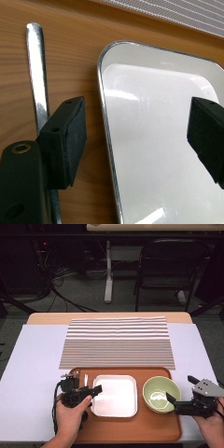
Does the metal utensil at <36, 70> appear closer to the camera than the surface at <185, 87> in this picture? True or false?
true
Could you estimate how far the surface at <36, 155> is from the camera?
69 mm
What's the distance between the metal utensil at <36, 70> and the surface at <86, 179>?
73 mm
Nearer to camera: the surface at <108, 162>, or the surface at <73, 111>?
the surface at <73, 111>
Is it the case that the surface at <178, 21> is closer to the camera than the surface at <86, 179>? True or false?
false
